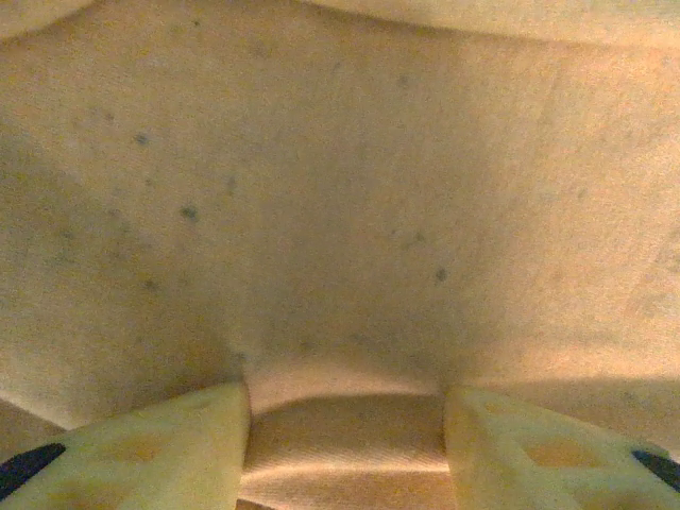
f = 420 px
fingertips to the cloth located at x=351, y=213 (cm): 4.3
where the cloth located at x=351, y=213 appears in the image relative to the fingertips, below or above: above
